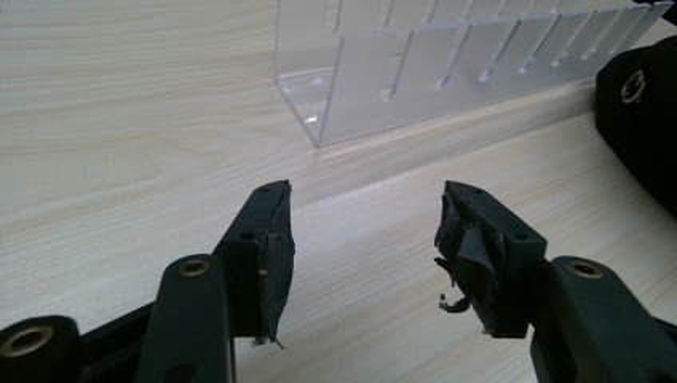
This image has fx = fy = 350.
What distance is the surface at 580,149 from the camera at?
That's 24.9 centimetres.
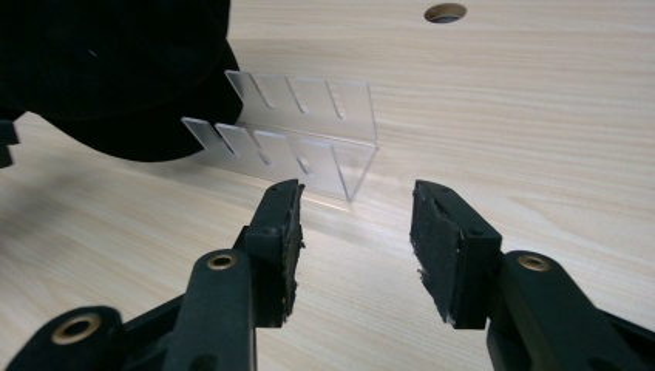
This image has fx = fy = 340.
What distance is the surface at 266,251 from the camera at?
That's 7.4 centimetres.
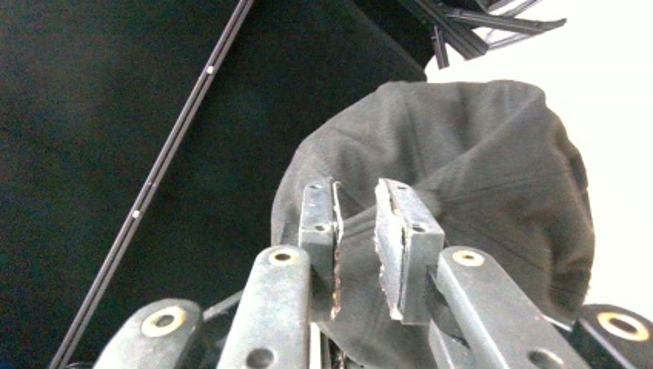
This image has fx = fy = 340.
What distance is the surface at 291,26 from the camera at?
That's 122.2 centimetres.
